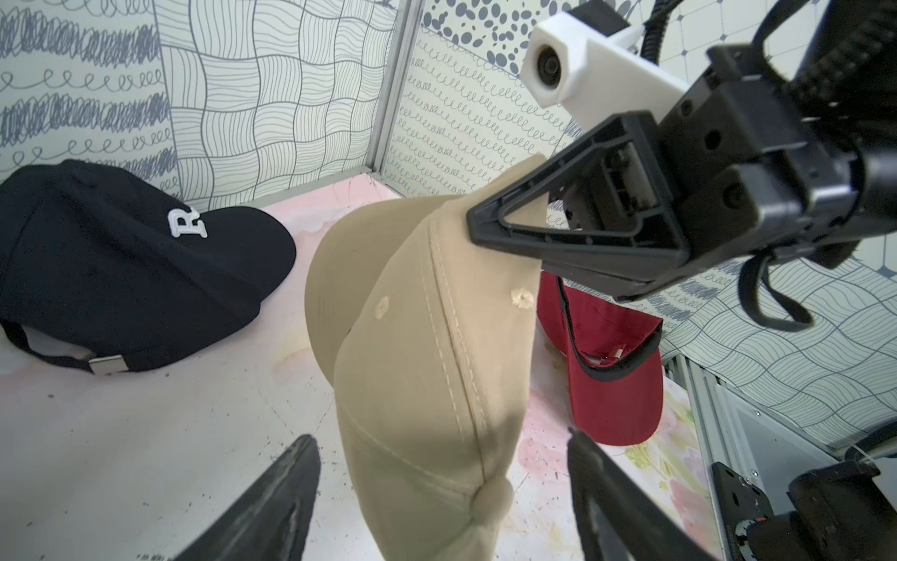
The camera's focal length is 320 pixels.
If the robot picked up the beige baseball cap @ (x=422, y=305), it would carry it to the strap @ (x=608, y=372) by moving it to the right in the frame.
the beige baseball cap @ (x=422, y=305) is the destination; in depth from the camera, the strap @ (x=608, y=372) goes closer
Gripper direction (vertical, image) to get closer to the beige baseball cap @ (x=422, y=305): up.
